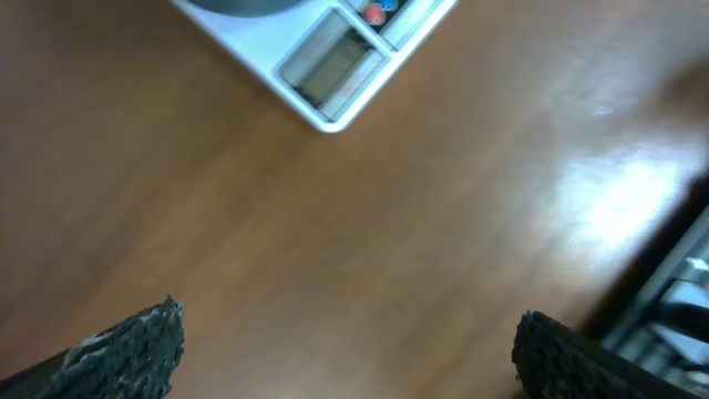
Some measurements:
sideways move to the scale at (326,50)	21 mm to the left
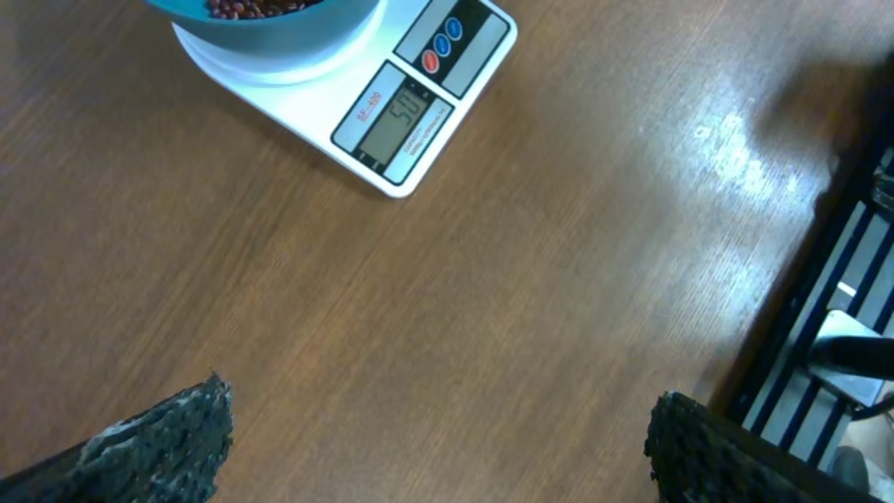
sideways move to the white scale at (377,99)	46 mm to the left
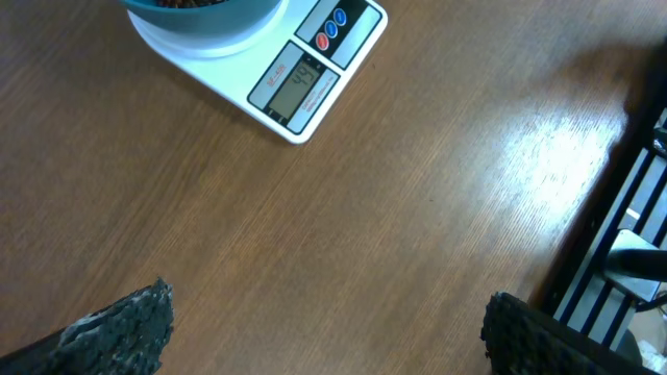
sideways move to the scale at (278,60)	48 mm to the left
